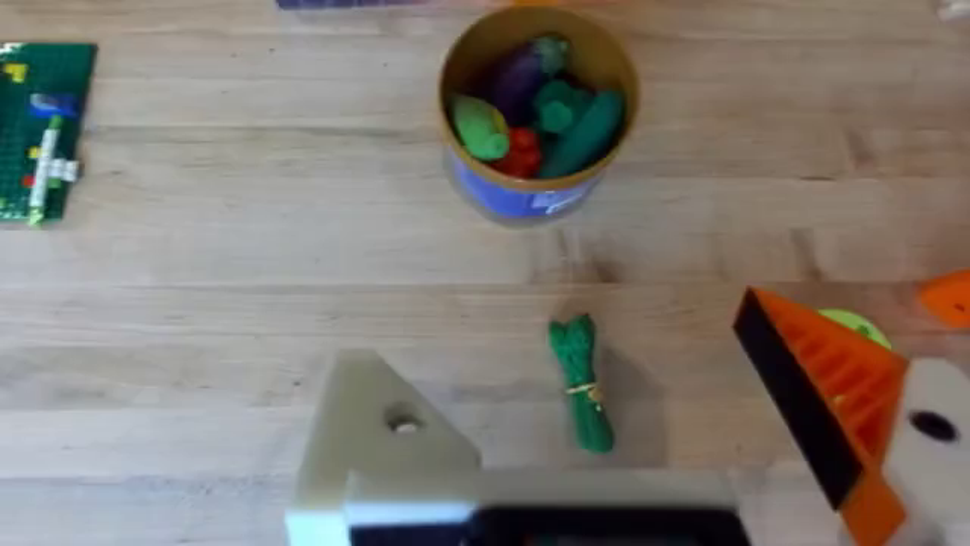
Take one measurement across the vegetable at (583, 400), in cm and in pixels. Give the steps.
True size ≈ 9.5 cm
Edges: (569, 319), (592, 452)
Size in the image = √((592 − 569)² + (452 − 319)²) = 135 px
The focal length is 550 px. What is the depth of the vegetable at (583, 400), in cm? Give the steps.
Depth = focal length × true size ÷ size in the image = 550 × 9.5 ÷ 135 = 38.7 cm
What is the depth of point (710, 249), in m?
0.450
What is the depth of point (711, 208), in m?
0.460
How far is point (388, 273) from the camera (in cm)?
43.7
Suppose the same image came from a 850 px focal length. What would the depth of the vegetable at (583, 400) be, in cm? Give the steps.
Depth = focal length × true size ÷ size in the image = 850 × 9.5 ÷ 135 = 59.8 cm
